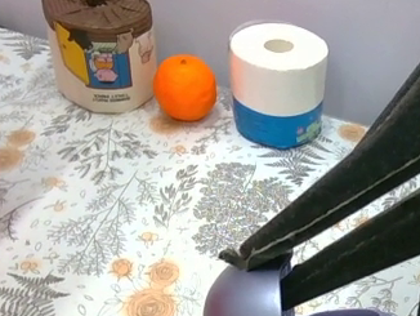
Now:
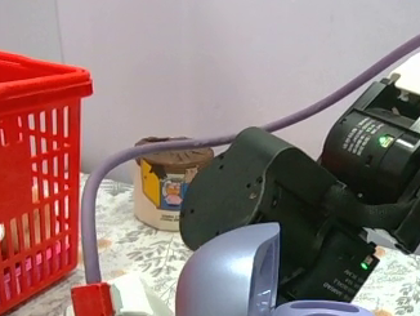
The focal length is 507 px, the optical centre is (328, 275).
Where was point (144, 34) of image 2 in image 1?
out of view
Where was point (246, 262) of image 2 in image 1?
moved
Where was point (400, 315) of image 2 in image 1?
hidden
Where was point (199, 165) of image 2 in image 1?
[133, 29]
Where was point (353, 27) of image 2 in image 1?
out of view
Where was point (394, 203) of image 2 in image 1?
moved
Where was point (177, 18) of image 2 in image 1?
out of view
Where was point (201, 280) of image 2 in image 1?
moved
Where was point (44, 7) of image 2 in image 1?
out of view
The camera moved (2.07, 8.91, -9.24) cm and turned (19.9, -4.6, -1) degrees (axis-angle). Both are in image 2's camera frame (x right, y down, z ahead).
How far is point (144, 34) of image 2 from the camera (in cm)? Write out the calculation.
Same point in image 1: out of view, so can't triangulate
Depth ≈ 81.5 cm
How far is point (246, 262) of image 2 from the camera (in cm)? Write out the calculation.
Same point in image 1: it moved, so can't triangulate
Depth ≈ 9.6 cm
